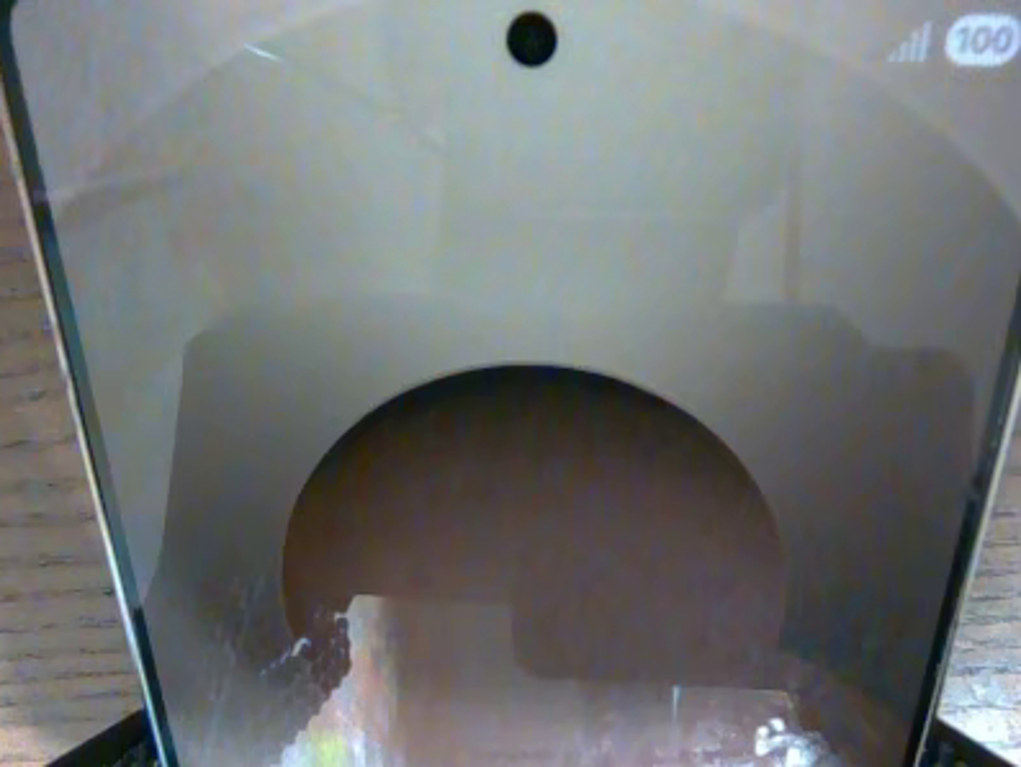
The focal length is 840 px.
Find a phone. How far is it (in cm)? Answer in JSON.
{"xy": [546, 284], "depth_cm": 6.6}
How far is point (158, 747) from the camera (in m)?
0.086
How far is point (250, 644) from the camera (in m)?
0.080
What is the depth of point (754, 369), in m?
0.070
